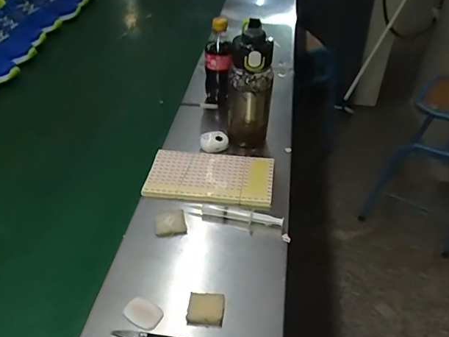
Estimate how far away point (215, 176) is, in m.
0.715
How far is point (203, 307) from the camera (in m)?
0.531
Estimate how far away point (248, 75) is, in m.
0.704
